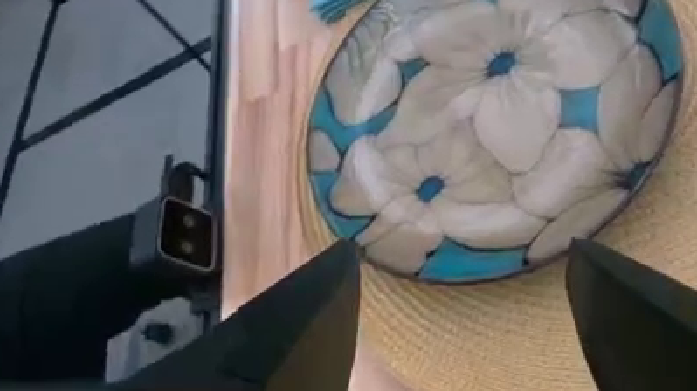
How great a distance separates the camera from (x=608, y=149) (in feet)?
0.835

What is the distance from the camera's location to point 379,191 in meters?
0.324

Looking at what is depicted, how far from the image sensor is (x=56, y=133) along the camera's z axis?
90.90 inches

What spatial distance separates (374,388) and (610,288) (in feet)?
0.758

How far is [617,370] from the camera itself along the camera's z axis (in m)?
0.084

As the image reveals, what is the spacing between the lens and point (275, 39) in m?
0.463

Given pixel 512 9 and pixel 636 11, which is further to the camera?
pixel 512 9

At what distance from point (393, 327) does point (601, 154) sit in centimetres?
13.7

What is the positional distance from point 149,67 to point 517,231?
2073mm

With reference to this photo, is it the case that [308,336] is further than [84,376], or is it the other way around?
[84,376]

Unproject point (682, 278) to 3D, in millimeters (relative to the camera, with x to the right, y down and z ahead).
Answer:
(143, 36, 232)

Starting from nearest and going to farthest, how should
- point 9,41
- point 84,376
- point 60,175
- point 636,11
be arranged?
point 636,11, point 84,376, point 60,175, point 9,41

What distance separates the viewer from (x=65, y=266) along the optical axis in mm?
421

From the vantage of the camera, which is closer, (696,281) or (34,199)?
(696,281)

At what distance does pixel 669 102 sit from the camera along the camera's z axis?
0.774 ft

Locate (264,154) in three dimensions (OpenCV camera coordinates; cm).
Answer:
(-5.9, -3.0, 41.7)

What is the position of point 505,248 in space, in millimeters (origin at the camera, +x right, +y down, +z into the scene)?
(74, 25, 263)

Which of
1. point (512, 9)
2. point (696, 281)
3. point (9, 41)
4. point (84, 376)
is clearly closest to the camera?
point (696, 281)

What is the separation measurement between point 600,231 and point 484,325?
2.91 inches

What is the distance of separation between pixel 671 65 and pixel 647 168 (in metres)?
0.053

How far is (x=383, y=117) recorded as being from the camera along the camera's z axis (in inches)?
13.64

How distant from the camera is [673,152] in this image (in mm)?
252

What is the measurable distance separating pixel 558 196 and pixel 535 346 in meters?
0.071
